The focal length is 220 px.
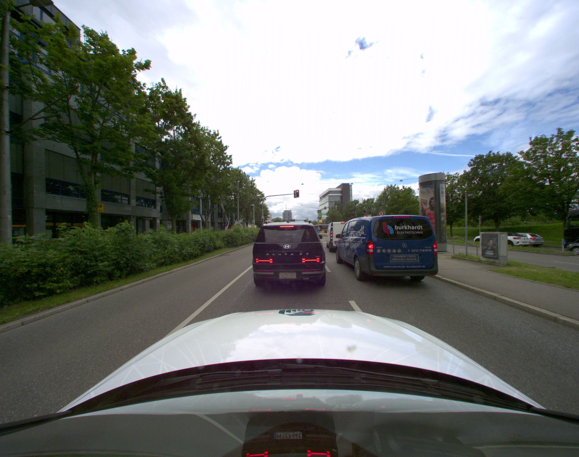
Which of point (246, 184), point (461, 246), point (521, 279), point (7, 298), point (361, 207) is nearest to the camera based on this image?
point (7, 298)

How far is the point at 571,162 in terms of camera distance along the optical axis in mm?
21651

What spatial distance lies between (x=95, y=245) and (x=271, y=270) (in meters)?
5.39

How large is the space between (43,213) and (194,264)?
11361mm

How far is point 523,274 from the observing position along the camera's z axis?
6.22 metres

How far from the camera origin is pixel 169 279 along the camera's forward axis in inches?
283

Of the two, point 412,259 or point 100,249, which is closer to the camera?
point 412,259

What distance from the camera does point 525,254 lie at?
661 inches

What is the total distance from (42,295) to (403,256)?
8612mm

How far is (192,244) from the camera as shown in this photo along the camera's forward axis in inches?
451

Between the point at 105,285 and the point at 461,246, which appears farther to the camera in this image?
the point at 461,246

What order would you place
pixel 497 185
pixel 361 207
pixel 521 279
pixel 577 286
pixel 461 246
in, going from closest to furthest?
pixel 577 286 → pixel 521 279 → pixel 461 246 → pixel 497 185 → pixel 361 207

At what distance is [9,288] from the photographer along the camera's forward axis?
14.9 feet

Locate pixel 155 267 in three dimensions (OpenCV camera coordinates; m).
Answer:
(-4.75, 1.37, 7.46)

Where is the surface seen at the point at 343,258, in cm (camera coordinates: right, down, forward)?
(194, 118, 837)

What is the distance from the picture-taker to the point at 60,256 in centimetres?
533

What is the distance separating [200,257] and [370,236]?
9861mm

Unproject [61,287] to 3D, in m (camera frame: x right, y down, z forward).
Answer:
(-5.62, 1.44, 5.26)

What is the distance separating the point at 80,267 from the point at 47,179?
13.0 metres

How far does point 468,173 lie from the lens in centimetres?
3418

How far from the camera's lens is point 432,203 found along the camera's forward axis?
13361 mm

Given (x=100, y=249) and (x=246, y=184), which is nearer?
(x=100, y=249)

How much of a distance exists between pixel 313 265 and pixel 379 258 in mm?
1768
